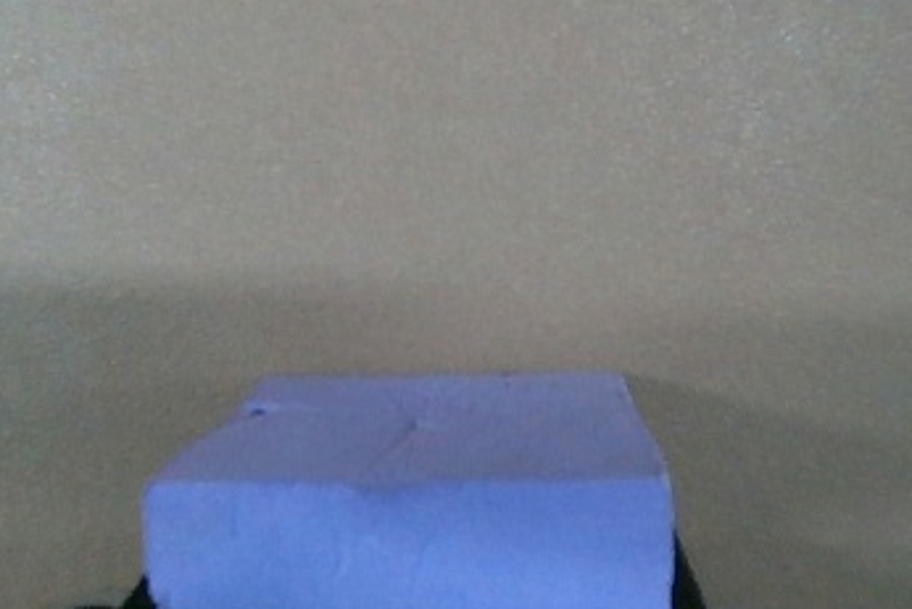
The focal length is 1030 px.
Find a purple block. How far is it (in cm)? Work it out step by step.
Position in the image: (412, 570)
Edges: (151, 590), (670, 590)
Span in the image = 670 − 151 = 519 px
Actual span ≈ 5.8 cm
Depth = focal length × actual span / span in the image = 1030 × 5.8 / 519 = 11.5 cm
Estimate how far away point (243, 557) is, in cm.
11.2
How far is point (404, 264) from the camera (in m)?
0.171
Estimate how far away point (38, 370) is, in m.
0.168
